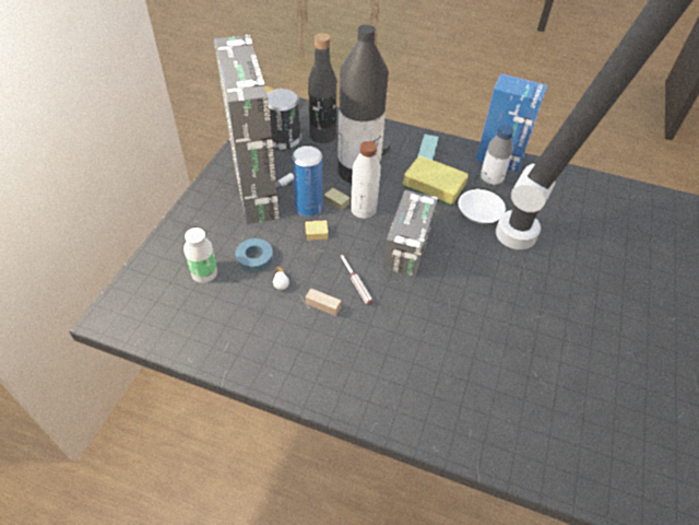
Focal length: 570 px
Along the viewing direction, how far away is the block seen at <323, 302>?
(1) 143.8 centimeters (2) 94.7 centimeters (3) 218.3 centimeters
2
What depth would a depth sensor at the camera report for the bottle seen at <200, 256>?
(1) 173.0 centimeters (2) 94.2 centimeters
2
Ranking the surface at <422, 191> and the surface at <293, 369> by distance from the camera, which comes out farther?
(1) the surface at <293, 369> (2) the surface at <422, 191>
2
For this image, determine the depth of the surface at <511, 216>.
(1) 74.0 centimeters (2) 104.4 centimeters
2
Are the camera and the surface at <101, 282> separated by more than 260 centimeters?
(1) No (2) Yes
1
